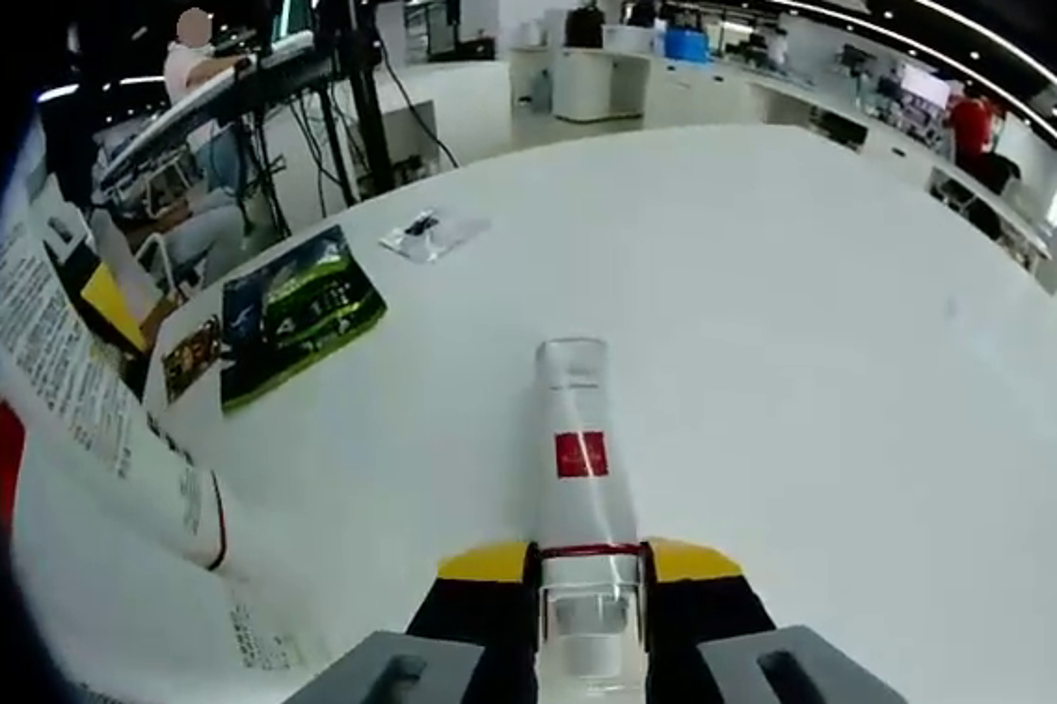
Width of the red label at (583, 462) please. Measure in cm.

Best guess: 1.5 cm.

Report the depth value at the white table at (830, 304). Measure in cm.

It's 22.1 cm away.

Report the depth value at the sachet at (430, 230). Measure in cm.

It's about 26.2 cm away.

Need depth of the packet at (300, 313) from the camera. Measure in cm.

Estimated at 19.6 cm.

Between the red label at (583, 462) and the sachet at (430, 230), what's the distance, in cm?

approx 22.9 cm

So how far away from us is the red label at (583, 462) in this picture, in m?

Maybe 0.114 m.

